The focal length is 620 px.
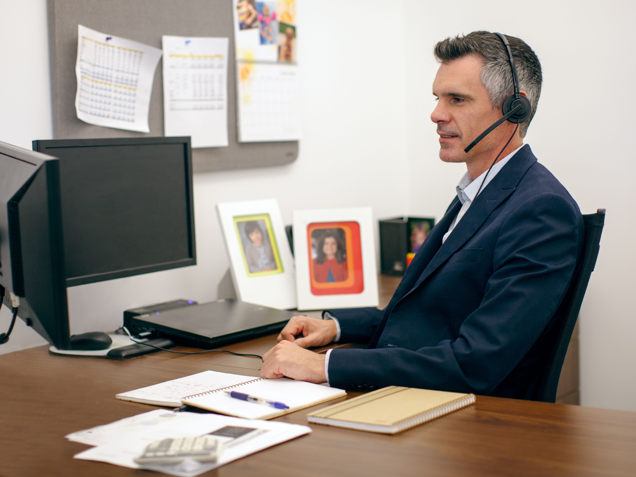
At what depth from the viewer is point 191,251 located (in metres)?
1.69

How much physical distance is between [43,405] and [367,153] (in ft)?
5.48

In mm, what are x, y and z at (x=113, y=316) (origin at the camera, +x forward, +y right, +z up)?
(1744, -577, -221)

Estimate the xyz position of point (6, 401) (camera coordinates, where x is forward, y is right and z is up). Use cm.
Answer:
(111, -56, -29)

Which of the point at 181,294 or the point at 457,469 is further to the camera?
the point at 181,294

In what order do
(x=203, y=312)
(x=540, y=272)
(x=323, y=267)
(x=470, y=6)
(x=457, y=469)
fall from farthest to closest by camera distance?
(x=470, y=6)
(x=323, y=267)
(x=203, y=312)
(x=540, y=272)
(x=457, y=469)

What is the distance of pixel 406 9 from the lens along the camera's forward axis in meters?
2.55

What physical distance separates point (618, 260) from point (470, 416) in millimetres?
1425

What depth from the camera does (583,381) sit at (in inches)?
88.2

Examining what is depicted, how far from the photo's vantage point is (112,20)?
1.66 m

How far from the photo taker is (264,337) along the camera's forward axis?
1.55m

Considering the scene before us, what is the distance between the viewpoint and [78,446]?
2.88ft

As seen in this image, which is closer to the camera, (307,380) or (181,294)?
(307,380)

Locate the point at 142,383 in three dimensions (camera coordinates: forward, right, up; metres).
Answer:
(1.20, -0.34, -0.28)

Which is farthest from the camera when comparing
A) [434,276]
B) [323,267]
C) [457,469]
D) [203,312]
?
[323,267]

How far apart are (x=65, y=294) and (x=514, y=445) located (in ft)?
2.29

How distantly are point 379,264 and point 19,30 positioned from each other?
4.91 feet

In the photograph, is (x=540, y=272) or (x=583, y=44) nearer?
(x=540, y=272)

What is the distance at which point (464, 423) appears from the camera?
907 mm

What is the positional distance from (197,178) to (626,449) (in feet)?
4.65

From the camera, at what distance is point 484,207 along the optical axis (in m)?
1.28

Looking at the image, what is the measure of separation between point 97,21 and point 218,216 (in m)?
0.63

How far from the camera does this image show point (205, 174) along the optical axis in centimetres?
192
